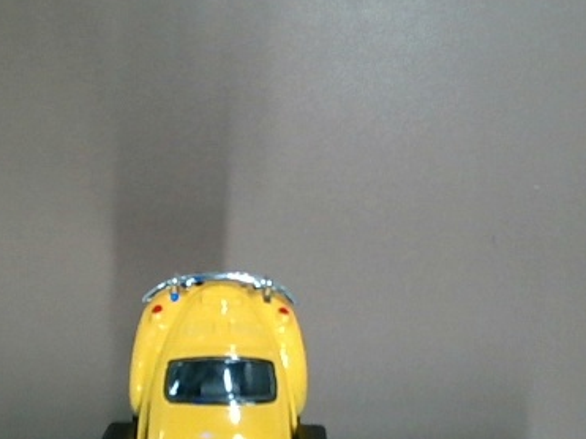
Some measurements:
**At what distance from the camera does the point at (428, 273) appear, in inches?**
Depth: 11.0 in.

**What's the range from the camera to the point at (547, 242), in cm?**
28.5 cm, roughly.

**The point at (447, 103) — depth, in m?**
Roughly 0.278 m from the viewpoint.

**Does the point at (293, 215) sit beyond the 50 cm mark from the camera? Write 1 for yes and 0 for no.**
0

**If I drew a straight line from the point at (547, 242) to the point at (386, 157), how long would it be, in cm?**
Just about 8.4 cm.

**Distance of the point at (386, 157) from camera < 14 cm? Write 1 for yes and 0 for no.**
0

